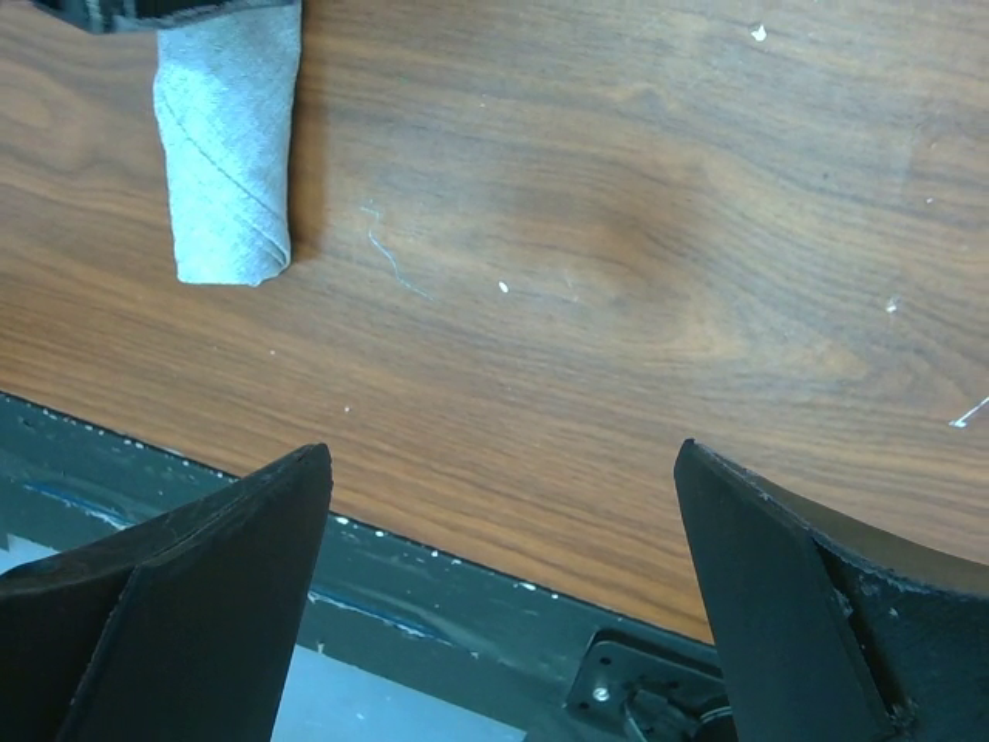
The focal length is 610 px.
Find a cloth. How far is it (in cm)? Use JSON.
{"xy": [227, 68], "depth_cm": 23.3}
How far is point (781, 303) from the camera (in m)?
0.259
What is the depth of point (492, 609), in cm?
35.7
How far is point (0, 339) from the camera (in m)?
0.356
